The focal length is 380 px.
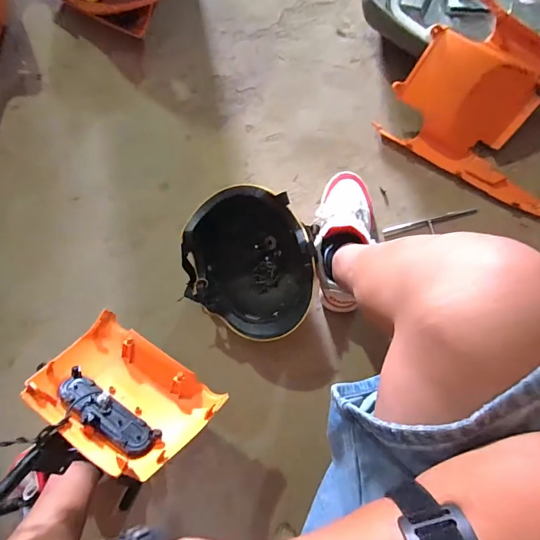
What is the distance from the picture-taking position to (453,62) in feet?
2.243

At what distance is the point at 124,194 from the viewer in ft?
2.708

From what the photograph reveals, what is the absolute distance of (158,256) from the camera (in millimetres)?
801

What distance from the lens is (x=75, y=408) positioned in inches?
19.76

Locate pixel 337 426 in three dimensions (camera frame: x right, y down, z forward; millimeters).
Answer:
(66, 156, 371)

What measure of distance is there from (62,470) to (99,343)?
0.185 metres

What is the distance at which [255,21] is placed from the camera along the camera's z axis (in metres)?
0.857

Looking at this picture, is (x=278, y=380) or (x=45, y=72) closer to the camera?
(x=278, y=380)

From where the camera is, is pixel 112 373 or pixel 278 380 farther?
pixel 278 380

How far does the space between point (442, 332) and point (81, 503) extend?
1.931 feet

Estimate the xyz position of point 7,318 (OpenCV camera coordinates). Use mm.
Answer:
(-559, 104, 796)

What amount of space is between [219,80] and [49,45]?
1.380 ft

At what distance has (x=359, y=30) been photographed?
84.1cm

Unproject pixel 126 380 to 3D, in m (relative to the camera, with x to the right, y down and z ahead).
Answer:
(-0.233, 0.180, 0.601)

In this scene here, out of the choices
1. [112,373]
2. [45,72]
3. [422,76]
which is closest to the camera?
[112,373]

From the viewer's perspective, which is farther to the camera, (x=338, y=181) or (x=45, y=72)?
(x=45, y=72)

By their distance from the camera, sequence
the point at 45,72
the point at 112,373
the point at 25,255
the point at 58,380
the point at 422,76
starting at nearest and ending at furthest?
the point at 58,380 → the point at 112,373 → the point at 422,76 → the point at 25,255 → the point at 45,72

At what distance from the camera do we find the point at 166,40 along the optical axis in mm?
843

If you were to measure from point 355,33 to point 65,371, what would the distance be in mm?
859

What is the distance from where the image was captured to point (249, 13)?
0.858 metres

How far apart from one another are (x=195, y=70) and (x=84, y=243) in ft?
1.457

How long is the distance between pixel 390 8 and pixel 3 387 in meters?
1.073

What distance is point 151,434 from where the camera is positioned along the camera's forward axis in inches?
19.83
